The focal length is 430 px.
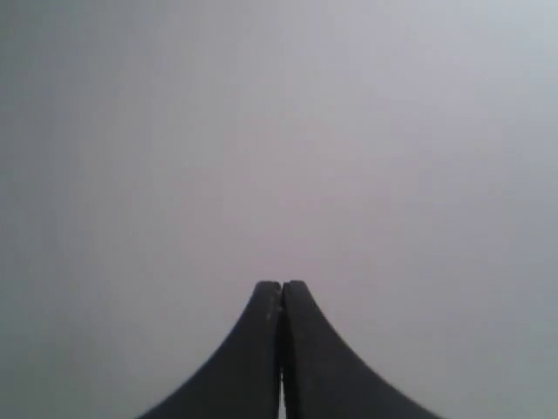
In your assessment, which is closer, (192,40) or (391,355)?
(391,355)

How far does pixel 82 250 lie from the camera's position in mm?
437

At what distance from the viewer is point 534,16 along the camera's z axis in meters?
0.414

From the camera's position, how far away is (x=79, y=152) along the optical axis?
1.455 ft

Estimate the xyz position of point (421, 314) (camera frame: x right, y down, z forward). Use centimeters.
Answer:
(13.6, 11.6, 41.0)

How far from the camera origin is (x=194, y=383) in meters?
0.070

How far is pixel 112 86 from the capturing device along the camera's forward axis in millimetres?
446

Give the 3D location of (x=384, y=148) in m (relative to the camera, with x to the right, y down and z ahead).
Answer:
(0.105, -0.042, 0.420)

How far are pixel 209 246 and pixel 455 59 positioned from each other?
30.1 centimetres

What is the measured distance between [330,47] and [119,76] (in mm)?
217

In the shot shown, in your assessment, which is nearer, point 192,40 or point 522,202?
point 522,202

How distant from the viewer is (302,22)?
0.435 meters

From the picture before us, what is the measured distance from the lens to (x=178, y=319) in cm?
42.6

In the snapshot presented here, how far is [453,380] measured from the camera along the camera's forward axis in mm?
406

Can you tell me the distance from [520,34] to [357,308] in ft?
1.004

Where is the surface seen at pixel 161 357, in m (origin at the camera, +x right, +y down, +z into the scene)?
(-0.114, 0.162, 0.426)

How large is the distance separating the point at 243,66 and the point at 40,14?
0.224 meters

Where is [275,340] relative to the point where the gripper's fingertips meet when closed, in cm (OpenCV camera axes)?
(-0.2, -0.4, -3.2)

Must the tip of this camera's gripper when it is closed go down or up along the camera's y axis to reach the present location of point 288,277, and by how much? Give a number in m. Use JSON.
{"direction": "down", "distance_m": 0.050}

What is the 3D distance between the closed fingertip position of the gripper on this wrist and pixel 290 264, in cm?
30.4

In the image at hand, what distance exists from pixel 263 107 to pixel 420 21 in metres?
0.175

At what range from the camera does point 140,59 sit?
0.446m

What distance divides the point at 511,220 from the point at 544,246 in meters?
0.038

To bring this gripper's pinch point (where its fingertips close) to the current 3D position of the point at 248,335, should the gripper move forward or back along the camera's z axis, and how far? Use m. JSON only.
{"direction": "back", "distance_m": 0.034}
